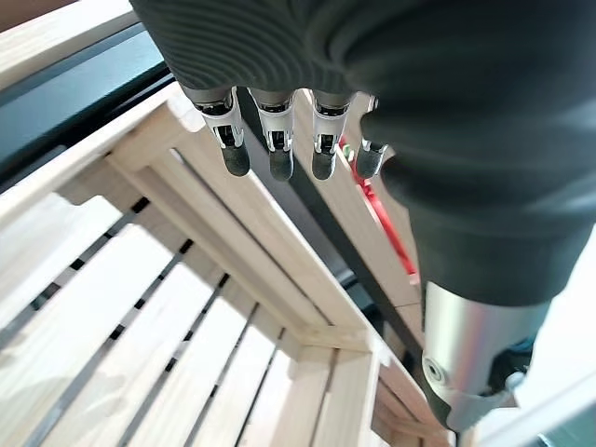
**Estimate the distance from the camera to the point at 181,247. Answer in centimetres.**
40.5

**Roughly how far is the point at 45,143 from the point at 198,246 in the actual scene in centimetres?**
24.6

**Depth check: is the point at 103,201 in front of the point at 198,246 from the camera's point of view? True or false?**
true

**Estimate the distance from the camera to the point at 465,226. Answer in centimetres.**
6.5

**Please determine whether the point at 45,143 is closer to the camera than the point at 116,284. True or false?**
true

**How far off is the point at 130,276 from whoever took this picture in centimetres?**
35.0

**Measure how far the point at 116,284 and the point at 103,201 are from each other. Answer in centimetres.**
9.6

